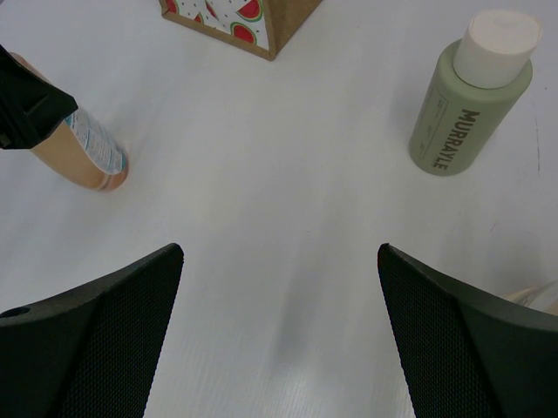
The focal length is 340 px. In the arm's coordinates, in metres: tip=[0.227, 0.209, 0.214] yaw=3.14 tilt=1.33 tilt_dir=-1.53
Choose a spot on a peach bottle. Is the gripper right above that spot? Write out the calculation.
Peach bottle: at (88, 152)
Where the gripper would land: (320, 314)
Offset right in the image ~ -0.226 m
Offset up in the image ~ 0.157 m
Image right, in the arm's axes = (cos(yaw), sin(yaw)) = (cos(3.14), sin(3.14)) = (-1.000, 0.002)
Image up, in the arm's axes = (-sin(yaw), cos(yaw)) = (-0.002, -1.000)
Move = offset right * image right + offset up * image up = -0.226 * (-1.000, 0.002) + 0.157 * (-0.002, -1.000) = (0.226, -0.157) m
Goal = tip + move = (0.227, 0.209) + (0.226, -0.157) = (0.453, 0.052) m
Distance to move = sqrt(0.226**2 + (-0.157)**2) = 0.275 m
Lined up (within 0.02 m)? 0.275 >= 0.02, so no
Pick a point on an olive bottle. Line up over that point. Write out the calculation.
Olive bottle: at (462, 114)
Where the gripper would land: (320, 314)
Offset right in the image ~ 0.131 m
Offset up in the image ~ 0.138 m
Image right, in the arm's axes = (cos(yaw), sin(yaw)) = (cos(3.14), sin(3.14)) = (-1.000, 0.002)
Image up, in the arm's axes = (-sin(yaw), cos(yaw)) = (-0.002, -1.000)
Move = offset right * image right + offset up * image up = 0.131 * (-1.000, 0.002) + 0.138 * (-0.002, -1.000) = (-0.131, -0.138) m
Goal = tip + move = (0.227, 0.209) + (-0.131, -0.138) = (0.096, 0.071) m
Distance to move = sqrt((-0.131)**2 + (-0.138)**2) = 0.190 m
Lined up to begin with (within 0.02 m)? 0.190 >= 0.02, so no
